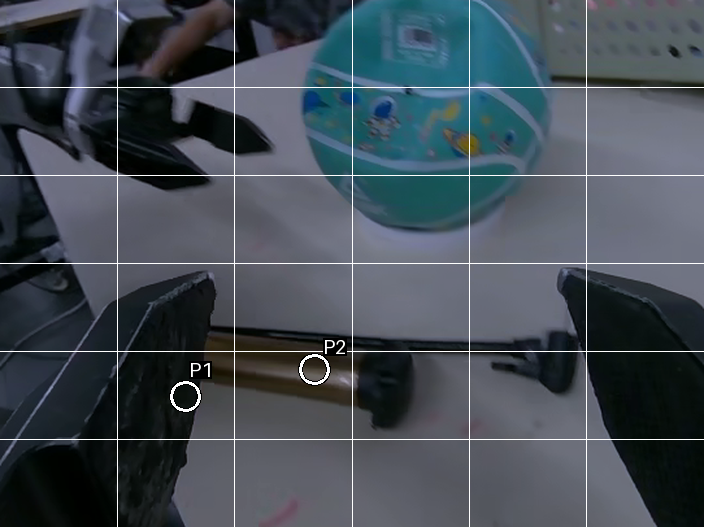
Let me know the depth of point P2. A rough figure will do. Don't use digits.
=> two hundred sixty-nine millimetres
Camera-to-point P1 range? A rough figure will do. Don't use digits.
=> eighty-three millimetres
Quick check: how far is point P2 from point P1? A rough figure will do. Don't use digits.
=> one hundred eighty-nine millimetres
